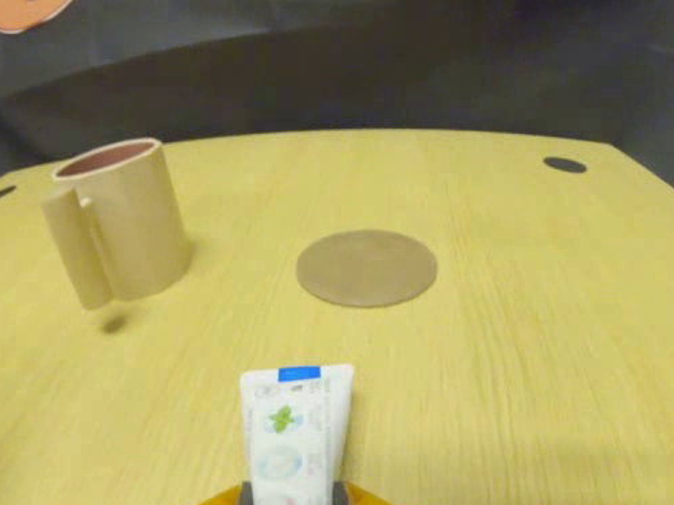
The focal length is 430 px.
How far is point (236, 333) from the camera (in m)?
0.24
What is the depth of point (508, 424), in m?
0.17
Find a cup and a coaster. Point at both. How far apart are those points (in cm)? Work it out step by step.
Cup: at (119, 217), depth ~ 25.3 cm
Coaster: at (368, 266), depth ~ 27.9 cm
Difference in the image plane ~ 16.3 cm
Depth difference = 27.9 - 25.3 = 2.6 cm
Total distance = sqrt(difference in the image plane**2 + depth difference**2) = sqrt(16.3**2 + 2.6**2) = 16.5 cm
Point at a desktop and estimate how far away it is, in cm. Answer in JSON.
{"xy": [582, 413], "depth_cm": 16.7}
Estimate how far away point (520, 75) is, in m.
0.47
